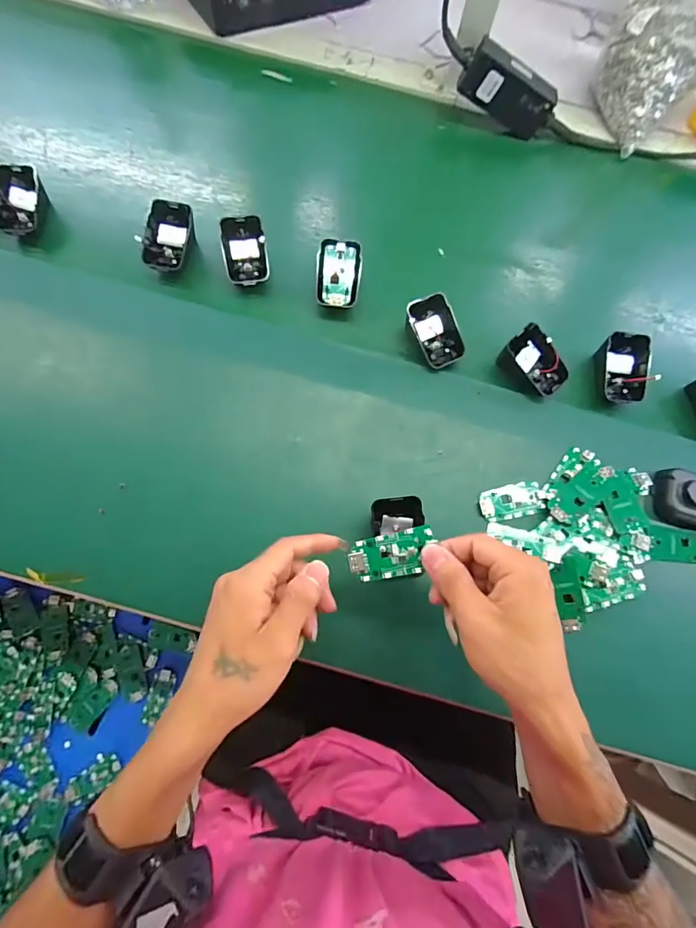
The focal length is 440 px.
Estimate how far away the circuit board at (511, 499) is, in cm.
41.6
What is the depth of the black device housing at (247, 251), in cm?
46.6
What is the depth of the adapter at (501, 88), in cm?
53.8
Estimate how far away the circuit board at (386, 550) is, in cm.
31.7
